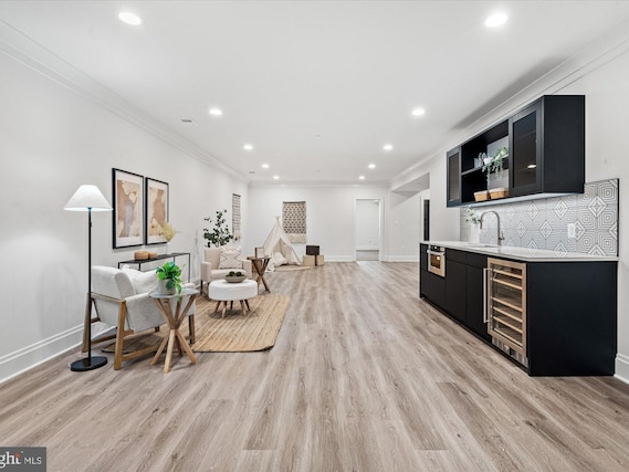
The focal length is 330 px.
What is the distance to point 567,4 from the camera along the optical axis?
85.8 inches

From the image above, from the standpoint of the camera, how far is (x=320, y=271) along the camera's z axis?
29.3 feet

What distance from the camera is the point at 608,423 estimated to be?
193 centimetres

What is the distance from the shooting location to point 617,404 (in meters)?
2.14

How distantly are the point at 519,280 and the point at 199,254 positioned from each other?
5.67m

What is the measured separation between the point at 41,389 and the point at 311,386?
2.00 meters

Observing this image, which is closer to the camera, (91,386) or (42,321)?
(91,386)

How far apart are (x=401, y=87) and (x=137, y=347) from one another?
12.7ft

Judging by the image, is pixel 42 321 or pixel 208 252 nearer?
pixel 42 321

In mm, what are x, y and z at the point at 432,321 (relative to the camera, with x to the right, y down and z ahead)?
(1523, 1093, 4156)

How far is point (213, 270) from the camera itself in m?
5.95

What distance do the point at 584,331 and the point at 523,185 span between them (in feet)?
4.62

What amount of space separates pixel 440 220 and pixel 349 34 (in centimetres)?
434

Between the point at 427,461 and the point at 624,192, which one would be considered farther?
the point at 624,192

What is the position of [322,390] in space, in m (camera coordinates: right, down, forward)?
(0.06, 1.14, 2.40)

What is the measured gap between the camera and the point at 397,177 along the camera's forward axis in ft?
31.9

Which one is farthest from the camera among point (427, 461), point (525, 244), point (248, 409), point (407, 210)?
point (407, 210)

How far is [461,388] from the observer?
2.40 meters

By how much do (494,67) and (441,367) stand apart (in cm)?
284

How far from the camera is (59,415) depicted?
214cm

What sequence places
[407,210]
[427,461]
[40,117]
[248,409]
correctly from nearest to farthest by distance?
[427,461], [248,409], [40,117], [407,210]

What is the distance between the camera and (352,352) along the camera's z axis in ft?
10.3

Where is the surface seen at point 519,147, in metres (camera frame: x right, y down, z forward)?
(2.06, -0.89, 3.23)
